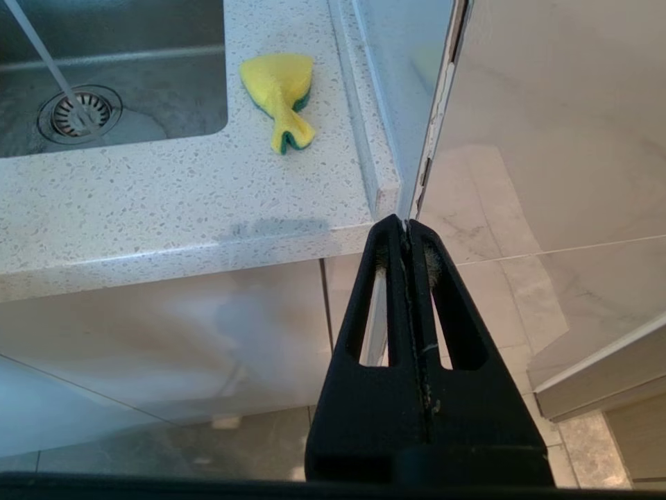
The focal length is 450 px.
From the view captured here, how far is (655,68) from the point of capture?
0.19 meters

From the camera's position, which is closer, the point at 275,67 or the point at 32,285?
the point at 32,285

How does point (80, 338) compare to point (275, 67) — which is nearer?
point (275, 67)

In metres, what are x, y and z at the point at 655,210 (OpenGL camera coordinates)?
(0.244, 0.030, -0.322)

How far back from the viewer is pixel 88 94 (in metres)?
0.70

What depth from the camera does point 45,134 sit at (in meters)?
0.67

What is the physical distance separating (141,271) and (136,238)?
0.02m

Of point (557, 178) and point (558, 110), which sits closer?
point (558, 110)

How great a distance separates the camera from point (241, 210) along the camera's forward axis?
0.33m

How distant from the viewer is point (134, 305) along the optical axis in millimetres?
405

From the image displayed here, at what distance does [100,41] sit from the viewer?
709mm

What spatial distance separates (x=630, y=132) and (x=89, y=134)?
0.69 metres

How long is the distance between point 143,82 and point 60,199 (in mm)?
451

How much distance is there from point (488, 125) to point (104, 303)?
0.34m

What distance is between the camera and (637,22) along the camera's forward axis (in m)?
0.17

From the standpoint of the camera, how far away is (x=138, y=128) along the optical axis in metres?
0.67

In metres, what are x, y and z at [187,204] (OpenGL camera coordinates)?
(-0.105, 0.033, -0.330)

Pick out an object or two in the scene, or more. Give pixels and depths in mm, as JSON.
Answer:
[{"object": "sponge", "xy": [279, 86], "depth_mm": 349}]
